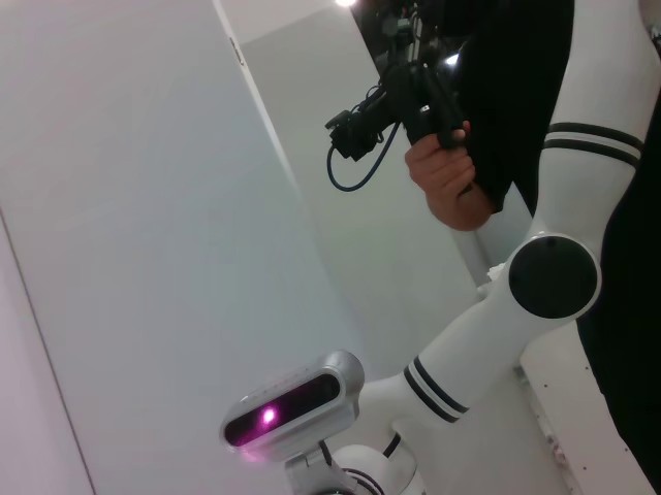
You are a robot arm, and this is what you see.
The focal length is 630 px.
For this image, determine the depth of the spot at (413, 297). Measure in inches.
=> ~73.7 inches
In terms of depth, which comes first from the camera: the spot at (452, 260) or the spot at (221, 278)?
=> The spot at (221, 278)
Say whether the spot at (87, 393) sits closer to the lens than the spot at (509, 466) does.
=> Yes
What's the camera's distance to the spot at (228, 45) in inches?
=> ~35.7 inches
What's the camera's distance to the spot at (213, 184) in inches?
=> ~34.5 inches
